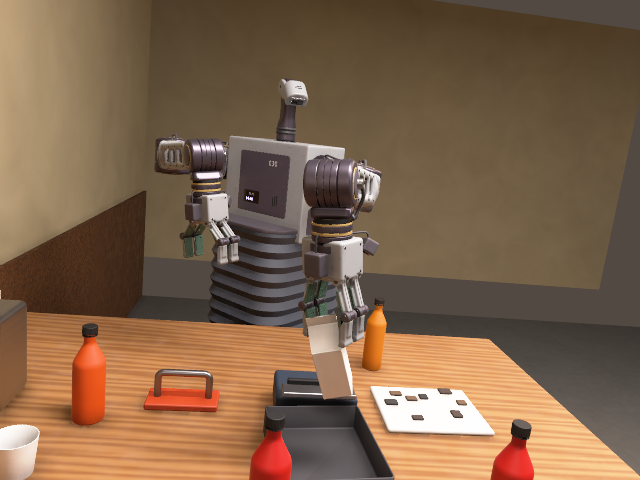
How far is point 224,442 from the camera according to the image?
944mm

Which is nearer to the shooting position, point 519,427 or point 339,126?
point 519,427

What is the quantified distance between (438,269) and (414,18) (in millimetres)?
2640

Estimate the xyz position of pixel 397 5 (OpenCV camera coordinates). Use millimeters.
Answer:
(772, -2335, 5288)

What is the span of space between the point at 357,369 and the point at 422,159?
4.591 metres

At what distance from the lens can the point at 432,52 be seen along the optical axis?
5419mm

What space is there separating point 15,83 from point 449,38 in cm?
454.4

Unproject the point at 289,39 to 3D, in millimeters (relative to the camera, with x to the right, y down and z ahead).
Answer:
(-301, -1978, 5239)

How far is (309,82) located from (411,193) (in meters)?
1.575

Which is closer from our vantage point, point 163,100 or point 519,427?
point 519,427

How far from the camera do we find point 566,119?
18.761 feet

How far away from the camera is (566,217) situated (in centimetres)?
594.6

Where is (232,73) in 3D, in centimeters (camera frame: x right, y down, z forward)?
(-86.4, -164.4, 524.3)

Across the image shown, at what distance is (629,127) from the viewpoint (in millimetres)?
5816

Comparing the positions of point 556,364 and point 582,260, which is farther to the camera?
point 582,260

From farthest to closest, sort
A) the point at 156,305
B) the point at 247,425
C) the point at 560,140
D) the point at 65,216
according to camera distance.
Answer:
the point at 560,140
the point at 156,305
the point at 65,216
the point at 247,425

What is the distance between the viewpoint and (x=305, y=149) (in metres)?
1.537

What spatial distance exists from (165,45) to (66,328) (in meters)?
4.388

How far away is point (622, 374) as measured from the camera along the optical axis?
3698 mm

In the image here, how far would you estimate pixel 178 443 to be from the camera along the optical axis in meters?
0.927

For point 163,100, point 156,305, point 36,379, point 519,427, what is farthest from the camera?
point 163,100

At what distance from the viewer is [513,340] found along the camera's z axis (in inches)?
163.49

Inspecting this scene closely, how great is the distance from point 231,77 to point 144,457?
15.841 feet
